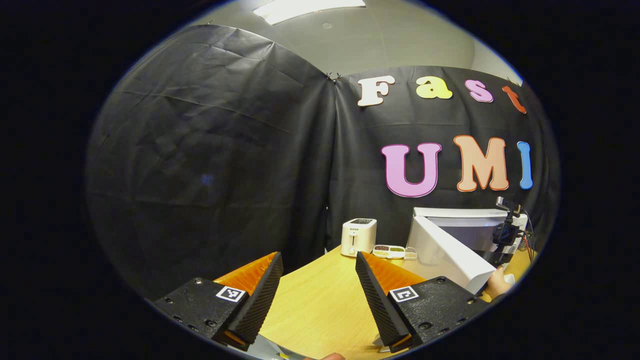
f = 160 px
Question: The spot at (x=266, y=249) is how far from the camera, in centimeters?
Answer: It's 55.2 cm away.

Question: Quick one: depth of the spot at (x=386, y=176), in centimeters?
Answer: It's 76.3 cm away.

Question: What's nearer the camera in this picture, the spot at (x=412, y=75) or the spot at (x=235, y=145)?
Answer: The spot at (x=235, y=145) is in front.

Question: What depth would a depth sensor at the camera report for the spot at (x=285, y=221), in centimeters?
Answer: The spot at (x=285, y=221) sits about 63.7 cm away.

Question: Of the spot at (x=205, y=194) and the spot at (x=390, y=206), which has the smaller depth?
Answer: The spot at (x=205, y=194) is closer to the camera.

